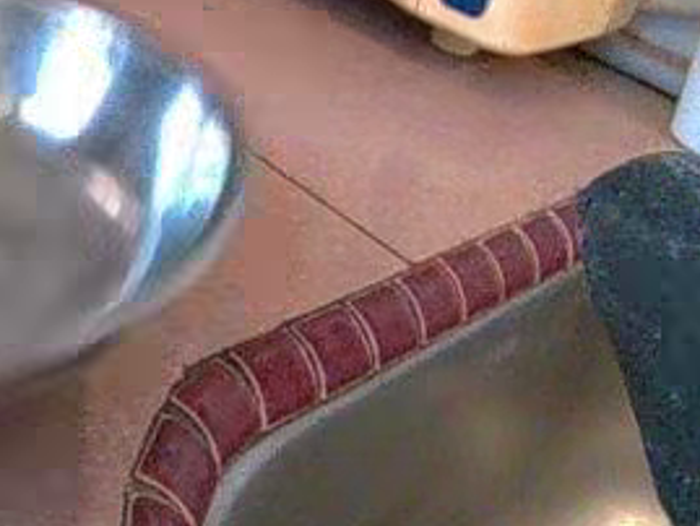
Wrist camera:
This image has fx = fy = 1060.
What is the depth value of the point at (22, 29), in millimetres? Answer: 248 millimetres.
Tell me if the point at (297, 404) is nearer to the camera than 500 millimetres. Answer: Yes.
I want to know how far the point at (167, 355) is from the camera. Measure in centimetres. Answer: 22.1 centimetres.
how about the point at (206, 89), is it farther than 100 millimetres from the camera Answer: Yes.
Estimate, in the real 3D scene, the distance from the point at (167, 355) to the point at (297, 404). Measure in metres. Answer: 0.031 metres.
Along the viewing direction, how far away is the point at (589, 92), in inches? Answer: 16.6 inches.
